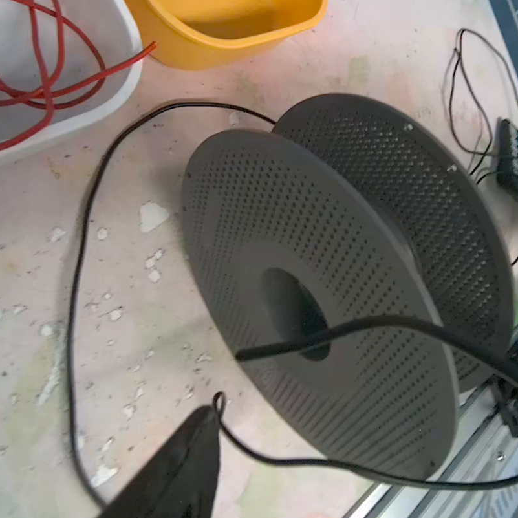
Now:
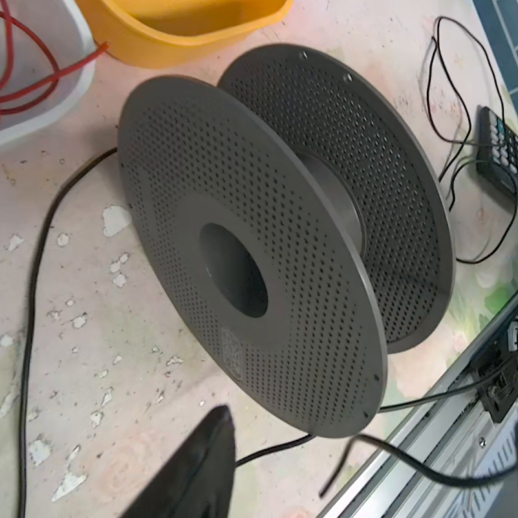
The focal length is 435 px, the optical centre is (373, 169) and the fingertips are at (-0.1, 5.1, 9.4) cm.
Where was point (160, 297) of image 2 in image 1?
[193, 294]
